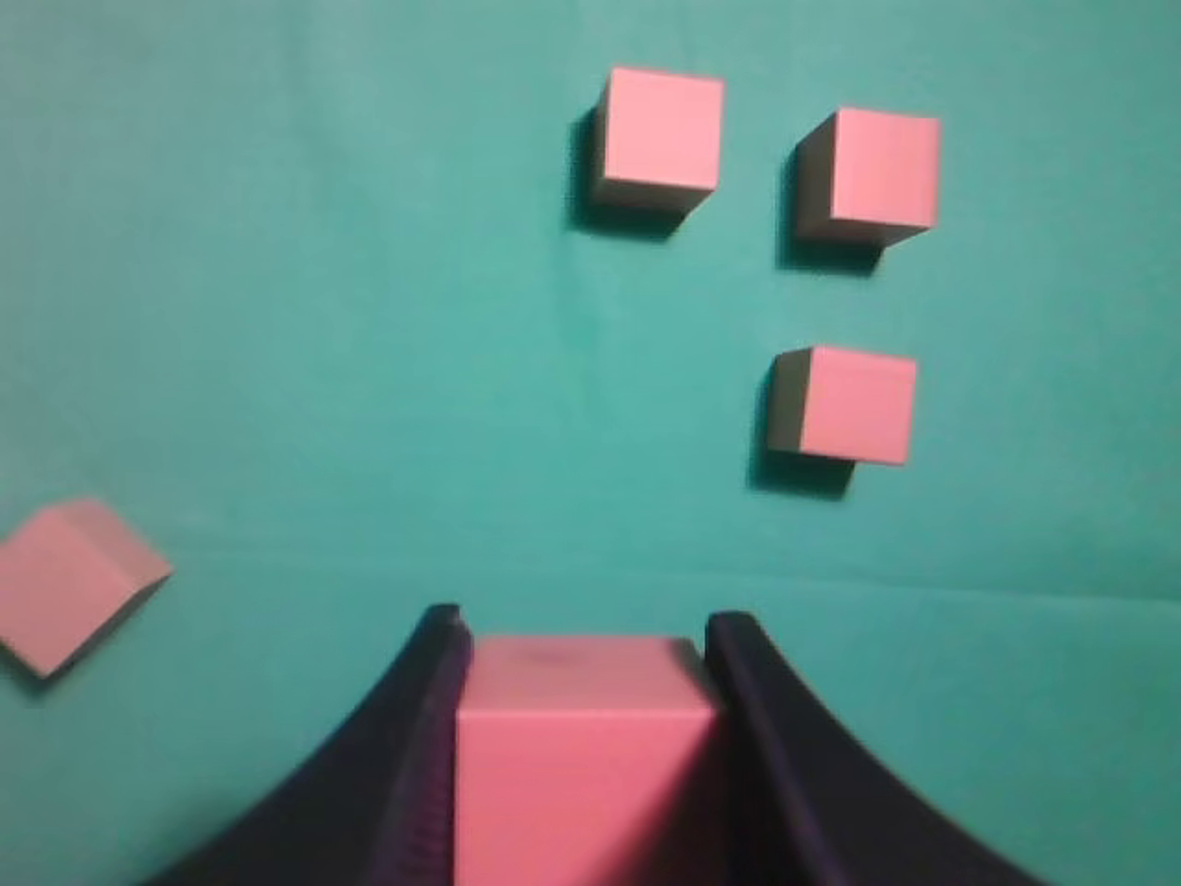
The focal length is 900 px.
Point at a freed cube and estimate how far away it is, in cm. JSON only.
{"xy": [868, 167], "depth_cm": 24.1}
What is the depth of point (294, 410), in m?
0.249
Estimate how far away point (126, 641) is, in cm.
24.4
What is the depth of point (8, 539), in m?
0.216
